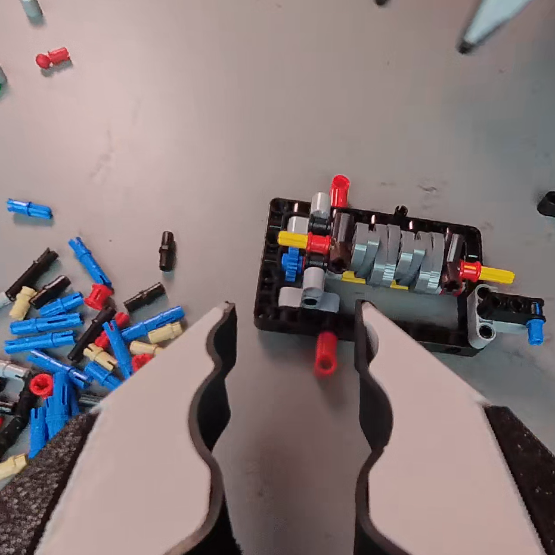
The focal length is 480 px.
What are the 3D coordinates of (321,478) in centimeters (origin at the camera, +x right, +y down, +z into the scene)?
(1.6, 7.0, 15.6)

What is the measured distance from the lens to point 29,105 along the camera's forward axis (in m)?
0.24

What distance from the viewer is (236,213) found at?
212 millimetres

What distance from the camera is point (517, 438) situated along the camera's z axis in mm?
81

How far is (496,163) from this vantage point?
23.1 centimetres

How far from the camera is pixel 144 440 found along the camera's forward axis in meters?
0.09

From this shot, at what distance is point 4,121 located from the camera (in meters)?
0.23

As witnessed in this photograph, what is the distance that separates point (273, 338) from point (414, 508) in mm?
118

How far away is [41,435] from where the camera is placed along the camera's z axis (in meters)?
0.16

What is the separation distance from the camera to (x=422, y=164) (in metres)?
0.23

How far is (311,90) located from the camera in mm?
251

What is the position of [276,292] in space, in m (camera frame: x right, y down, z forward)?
(0.001, 0.008, 0.181)

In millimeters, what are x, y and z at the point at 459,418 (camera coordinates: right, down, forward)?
(36, 28, 87)
